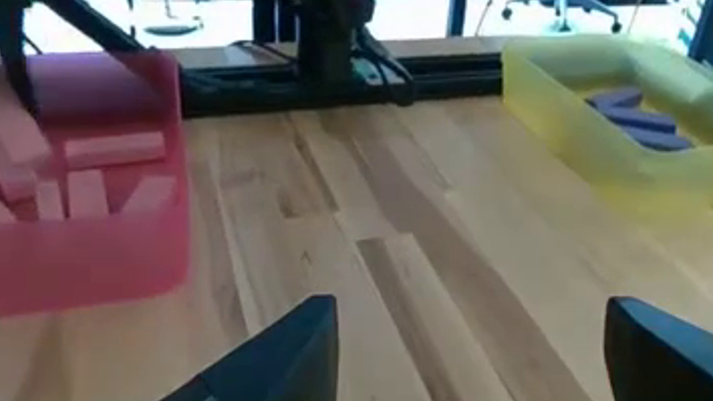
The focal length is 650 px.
(1) Checking: how far is point (101, 49) from my camera right now?
Solution: I'd say 23.4 in.
(2) distance from camera to point (367, 252)?
Solution: Close to 18.4 in.
(3) How far is point (540, 113) from me, looking through this camera?
Solution: It's about 24.4 in away.
